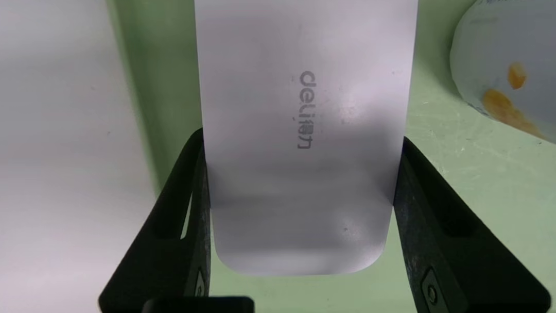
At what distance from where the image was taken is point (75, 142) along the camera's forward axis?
14.1cm

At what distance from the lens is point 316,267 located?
131 millimetres

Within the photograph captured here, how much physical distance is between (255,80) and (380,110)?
41mm

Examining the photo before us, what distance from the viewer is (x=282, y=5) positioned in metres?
0.095

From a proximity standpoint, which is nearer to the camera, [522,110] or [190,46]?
[522,110]

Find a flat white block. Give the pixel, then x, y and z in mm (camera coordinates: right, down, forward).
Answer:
(303, 38), at (8, -35, 98)

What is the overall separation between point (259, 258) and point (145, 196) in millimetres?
61

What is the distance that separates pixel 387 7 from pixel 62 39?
0.121m

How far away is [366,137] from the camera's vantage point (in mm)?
110

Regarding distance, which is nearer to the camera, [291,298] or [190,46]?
[190,46]

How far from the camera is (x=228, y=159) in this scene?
0.368 ft

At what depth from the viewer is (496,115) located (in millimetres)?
106

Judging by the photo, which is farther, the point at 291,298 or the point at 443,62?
the point at 291,298

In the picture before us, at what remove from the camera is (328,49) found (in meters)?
0.099

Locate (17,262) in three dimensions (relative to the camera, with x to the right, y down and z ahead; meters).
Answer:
(-0.129, 0.052, 0.161)

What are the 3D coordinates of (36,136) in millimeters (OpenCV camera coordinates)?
(-105, -8, 140)

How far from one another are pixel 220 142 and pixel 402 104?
60mm

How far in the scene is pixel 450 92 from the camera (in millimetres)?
132
